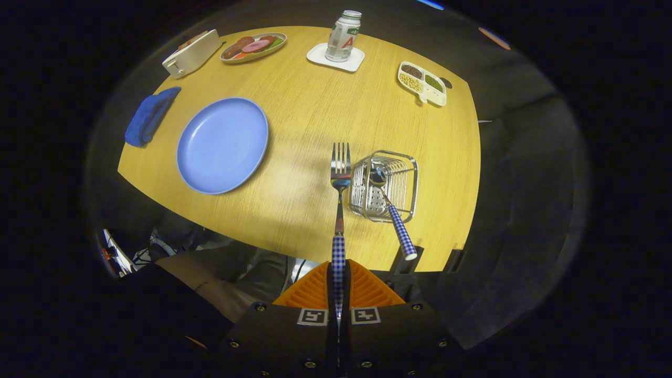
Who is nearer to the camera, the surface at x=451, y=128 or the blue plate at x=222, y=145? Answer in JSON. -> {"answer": "blue plate at x=222, y=145"}
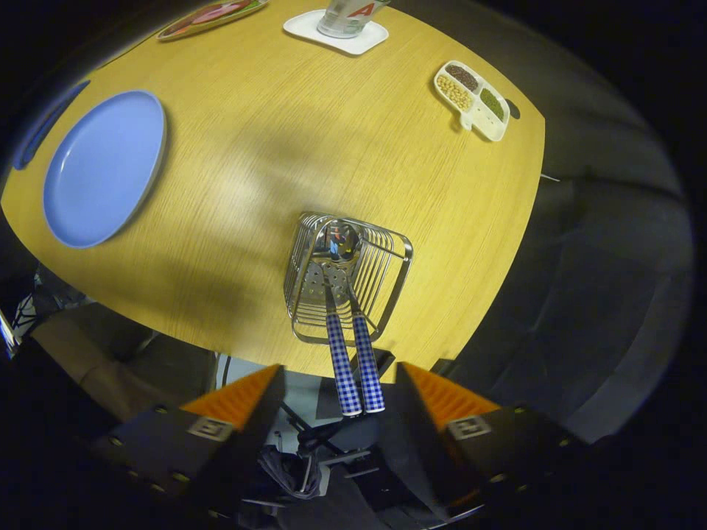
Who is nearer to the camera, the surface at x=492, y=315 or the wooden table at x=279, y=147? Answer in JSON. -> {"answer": "wooden table at x=279, y=147"}
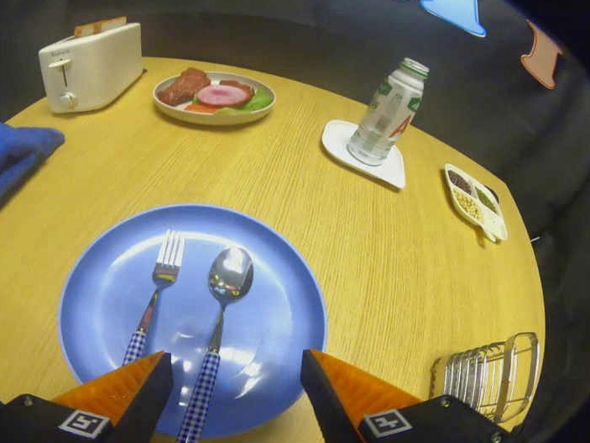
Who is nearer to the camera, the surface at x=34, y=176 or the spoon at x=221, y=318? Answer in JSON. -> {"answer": "spoon at x=221, y=318"}
